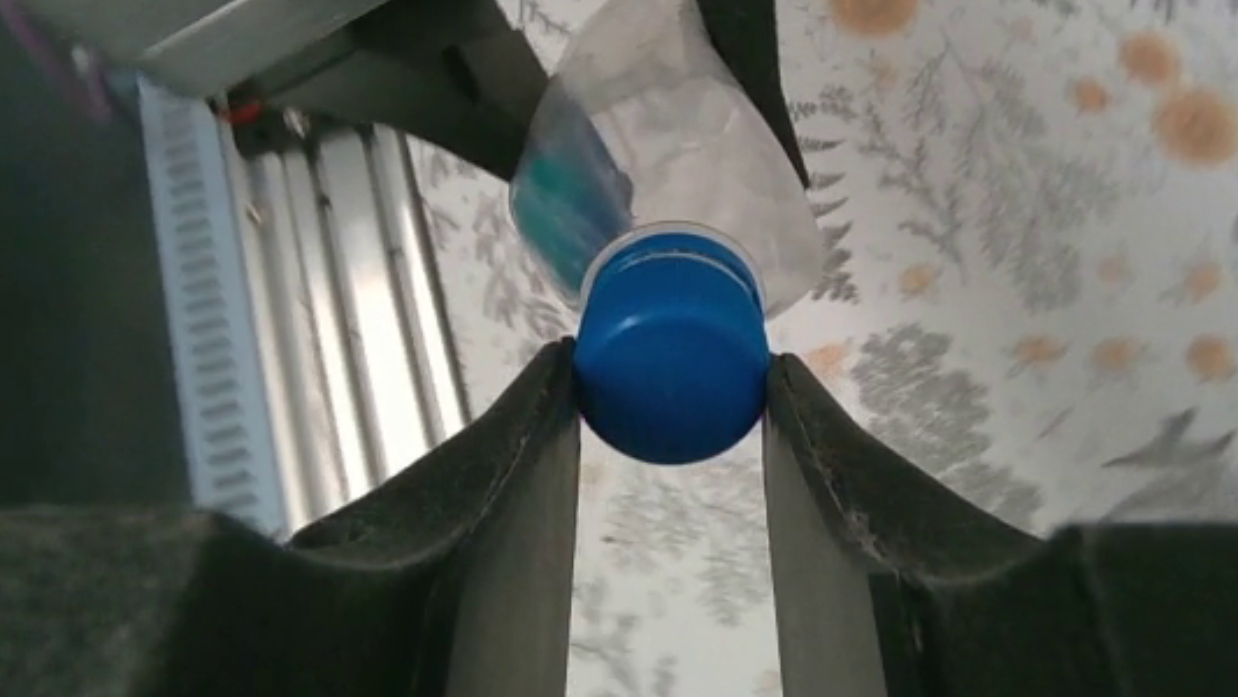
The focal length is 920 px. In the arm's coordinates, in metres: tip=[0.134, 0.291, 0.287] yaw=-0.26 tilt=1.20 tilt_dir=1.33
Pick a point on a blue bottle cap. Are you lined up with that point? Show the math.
Blue bottle cap: at (670, 358)
Spot straight below the gripper: (676, 367)
Offset right in the image ~ 0.001 m
Offset up in the image ~ -0.002 m
Image right, in the arm's axes = (cos(yaw), sin(yaw)) = (cos(-0.26), sin(-0.26)) = (0.966, -0.257)
Image up, in the arm's axes = (-sin(yaw), cos(yaw)) = (0.257, 0.966)
Move = offset right * image right + offset up * image up = 0.001 * (0.966, -0.257) + (-0.002) * (0.257, 0.966) = (0.000, -0.002) m
Goal = tip + move = (0.134, 0.291) + (0.000, -0.002) = (0.134, 0.289) m
Length of the move = sqrt(0.000**2 + (-0.002)**2) = 0.002 m
Lined up (within 0.02 m)? 0.002 < 0.02, so yes
